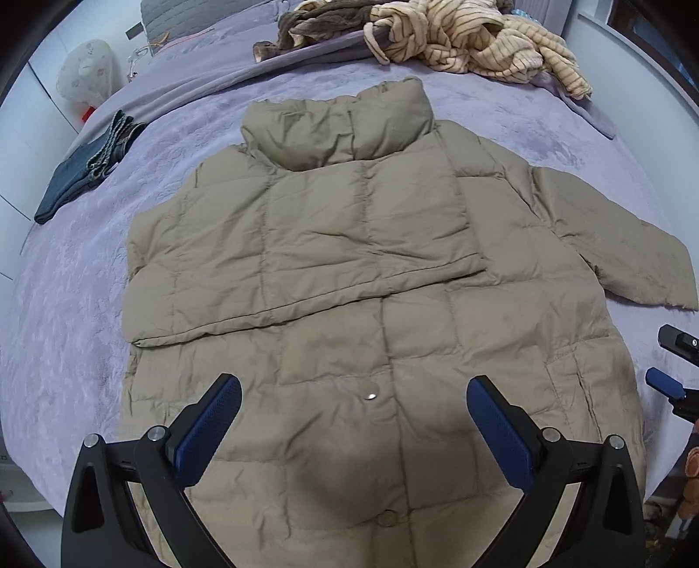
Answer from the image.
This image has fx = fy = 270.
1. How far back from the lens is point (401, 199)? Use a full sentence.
The z-distance from the camera to point (401, 199) is 23.4 cm.
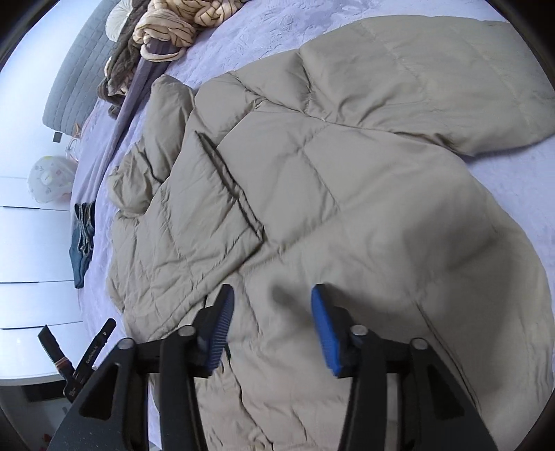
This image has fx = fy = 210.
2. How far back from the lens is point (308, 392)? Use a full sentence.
The z-distance from the camera to point (308, 392) is 12.8 cm.
